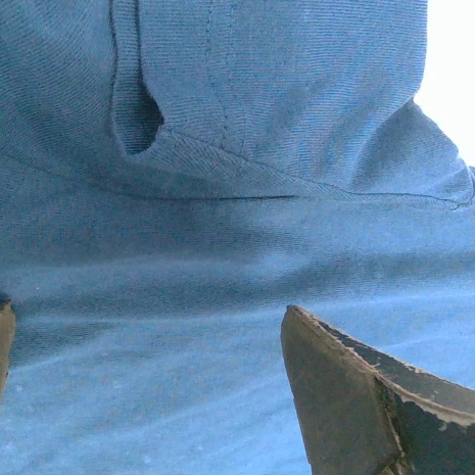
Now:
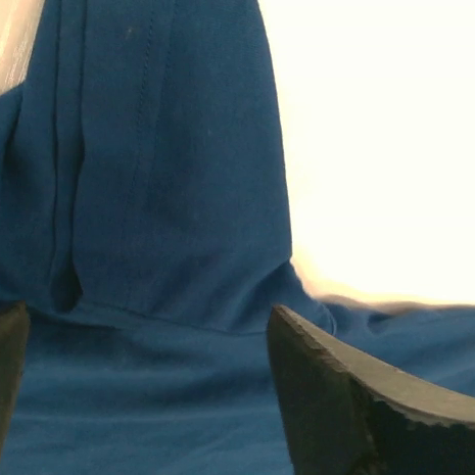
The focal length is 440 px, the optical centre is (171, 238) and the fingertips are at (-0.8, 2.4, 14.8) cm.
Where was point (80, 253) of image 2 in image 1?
[153, 68]
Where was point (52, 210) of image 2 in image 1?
[106, 4]
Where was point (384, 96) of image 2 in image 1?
out of view
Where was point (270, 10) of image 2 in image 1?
out of view
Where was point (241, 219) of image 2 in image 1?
[365, 20]
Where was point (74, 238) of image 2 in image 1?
[142, 42]
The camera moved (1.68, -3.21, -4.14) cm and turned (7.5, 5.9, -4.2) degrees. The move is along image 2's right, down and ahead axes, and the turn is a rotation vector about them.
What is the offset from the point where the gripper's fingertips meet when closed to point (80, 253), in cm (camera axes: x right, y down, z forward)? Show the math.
In image 1: (153, 68)
Lens distortion: small
Without the rotation = (153, 68) rotated by (-7.5, -5.9, 4.2) degrees = (119, 128)
Disparity in y = 128 - 253 = -125 px
Pixels from centre = 128 - 238 = -110 px
Depth = (focal length * move down - pixels from centre * move ahead) / disparity = (440 * (-3.21) - (-110) * (-4.14)) / (-125) = (-1412.4 - 455.4) / (-125) = -1867.8 / (-125) = 14.9 cm
Right of the camera = (x - centre x) * depth / focal length = (80 - 171) * 14.9 / 440 = -3.1 cm
Down from the camera = (y - centre y) * depth / focal length = (253 - 238) * 14.9 / 440 = 0.5 cm
From the fingertips = (right, down, depth) - fingertips = (-3.1, 0.5, 14.9) - (-0.8, 2.4, 14.8) = (-2.3, -1.9, 0.1) cm
Between the fingers? maybe
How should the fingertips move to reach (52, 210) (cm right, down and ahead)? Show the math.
In image 1: (106, 4)
Lens distortion: small
Without the rotation = (106, 4) rotated by (-7.5, -5.9, 4.2) degrees = (79, 65)
Disparity in y = 65 - 210 = -145 px
Pixels from centre = 65 - 238 = -173 px
Depth = (focal length * move down - pixels from centre * move ahead) / disparity = (440 * (-3.21) - (-173) * (-4.14)) / (-145) = (-1412.4 - 716.22) / (-145) = -2128.62 / (-145) = 14.7 cm
Right of the camera = (x - centre x) * depth / focal length = (52 - 171) * 14.7 / 440 = -4.0 cm
Down from the camera = (y - centre y) * depth / focal length = (210 - 238) * 14.7 / 440 = -0.9 cm
From the fingertips = (right, down, depth) - fingertips = (-4.0, -0.9, 14.7) - (-0.8, 2.4, 14.8) = (-3.2, -3.3, -0.1) cm
Between the fingers? no
